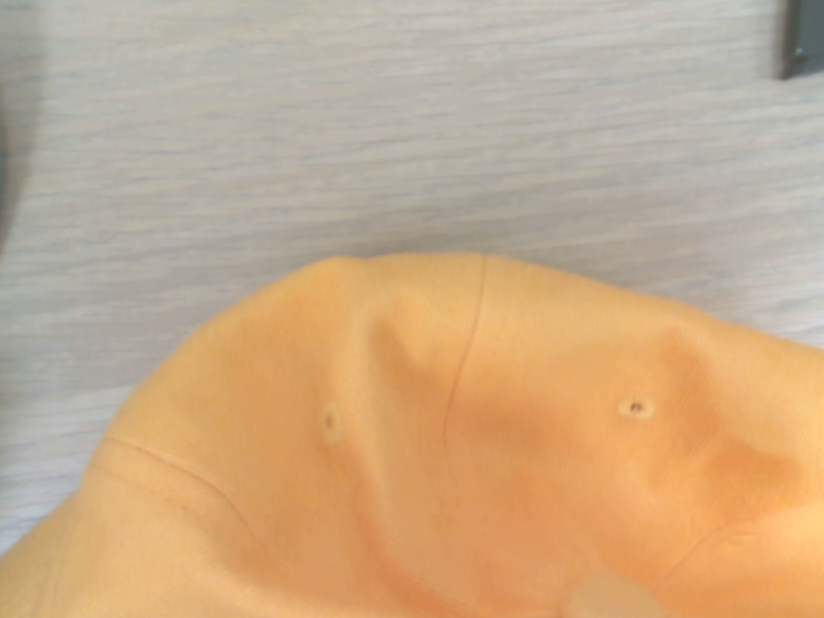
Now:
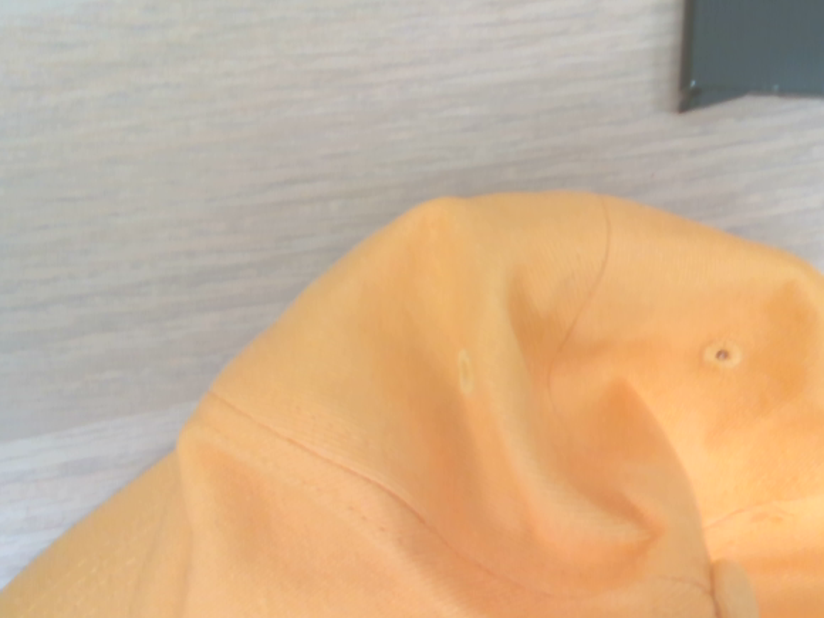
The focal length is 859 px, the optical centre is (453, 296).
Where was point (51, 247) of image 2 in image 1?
[150, 201]
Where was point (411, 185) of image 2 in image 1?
[507, 147]
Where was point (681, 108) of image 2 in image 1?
[783, 76]
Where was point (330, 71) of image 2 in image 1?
[431, 31]
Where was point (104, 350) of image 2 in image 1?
[199, 304]
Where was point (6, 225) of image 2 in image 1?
[105, 177]
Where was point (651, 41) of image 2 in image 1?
[755, 7]
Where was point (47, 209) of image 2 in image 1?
[147, 162]
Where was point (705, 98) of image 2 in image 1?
[809, 66]
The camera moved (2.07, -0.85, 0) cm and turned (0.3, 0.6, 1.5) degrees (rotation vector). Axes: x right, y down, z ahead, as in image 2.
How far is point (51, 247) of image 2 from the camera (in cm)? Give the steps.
Same point in image 1: (150, 201)
Lens distortion: small
With the camera's turn undone = (150, 201) rotated by (-0.3, -0.6, -1.5) degrees = (138, 213)
Disparity in x = 138 − 51 = 87 px
Pixels from centre = 138 − 453 = -315 px
Depth = (focal length × move right − pixels from centre × move ahead) ÷ disparity = (859 × 2.07 − (-315) × 0) ÷ 87 = (1778.13 − 0) ÷ 87 = 1778.13 ÷ 87 = 20.4 cm
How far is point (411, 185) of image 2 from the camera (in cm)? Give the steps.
Same point in image 1: (507, 147)
Lens distortion: small
With the camera's turn undone = (507, 147) rotated by (-0.3, -0.6, -1.5) degrees = (494, 150)
Disparity in x = 494 − 411 = 83 px
Pixels from centre = 494 − 453 = 41 px
Depth = (focal length × move right − pixels from centre × move ahead) ÷ disparity = (859 × 2.07 − 41 × 0) ÷ 83 = (1778.13 − 0) ÷ 83 = 1778.13 ÷ 83 = 21.4 cm
